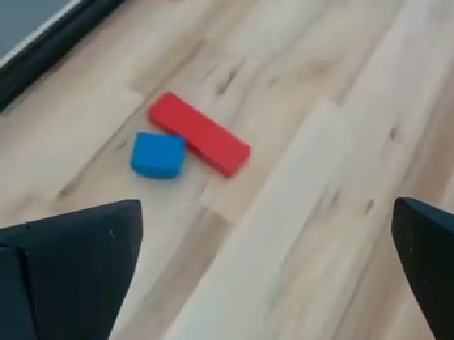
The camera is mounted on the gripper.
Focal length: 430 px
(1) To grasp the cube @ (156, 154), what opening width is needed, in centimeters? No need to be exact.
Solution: 4 cm, roughly.
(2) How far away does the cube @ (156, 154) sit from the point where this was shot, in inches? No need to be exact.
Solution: Estimated at 13 in.
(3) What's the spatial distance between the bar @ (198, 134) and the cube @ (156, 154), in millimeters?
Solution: Straight line: 40 mm.
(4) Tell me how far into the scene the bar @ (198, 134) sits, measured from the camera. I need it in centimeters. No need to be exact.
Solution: The bar @ (198, 134) sits about 35 cm away.
